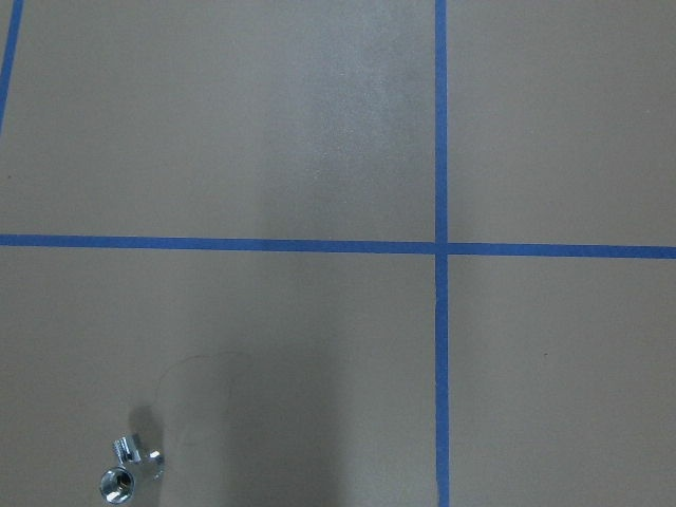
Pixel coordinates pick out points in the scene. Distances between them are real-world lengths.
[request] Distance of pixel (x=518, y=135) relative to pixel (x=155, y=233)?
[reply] 322 mm.
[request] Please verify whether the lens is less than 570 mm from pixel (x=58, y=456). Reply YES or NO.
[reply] YES.
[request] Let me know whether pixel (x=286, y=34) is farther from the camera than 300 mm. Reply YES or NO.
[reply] YES.
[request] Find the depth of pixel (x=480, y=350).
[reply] 389 mm.
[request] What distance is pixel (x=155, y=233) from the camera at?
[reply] 418 mm.
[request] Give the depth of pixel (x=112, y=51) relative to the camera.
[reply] 450 mm.
